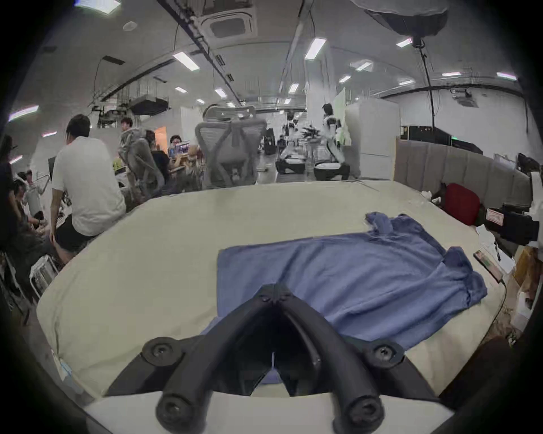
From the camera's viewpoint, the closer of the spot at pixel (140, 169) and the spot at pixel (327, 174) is the spot at pixel (140, 169).
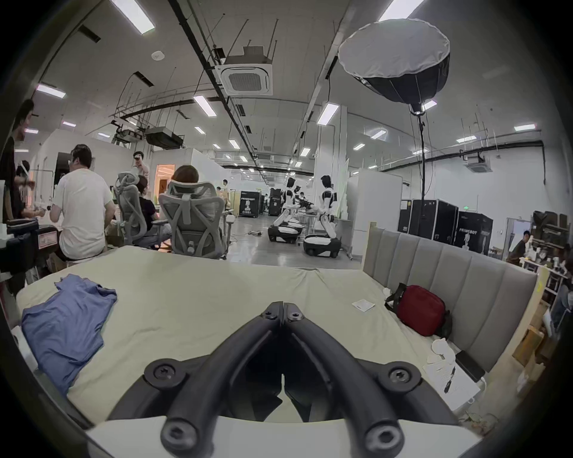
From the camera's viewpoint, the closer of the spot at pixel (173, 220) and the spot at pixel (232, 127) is the spot at pixel (173, 220).
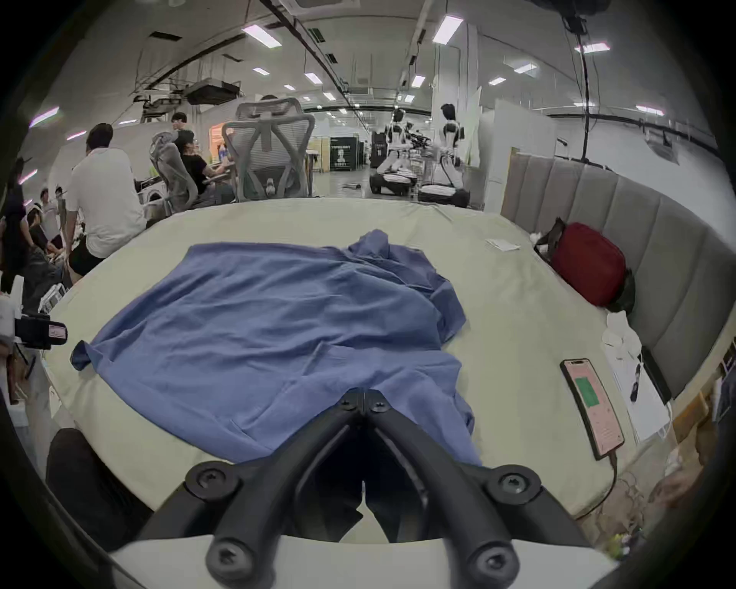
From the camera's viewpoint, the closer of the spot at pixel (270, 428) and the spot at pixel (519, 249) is the spot at pixel (270, 428).
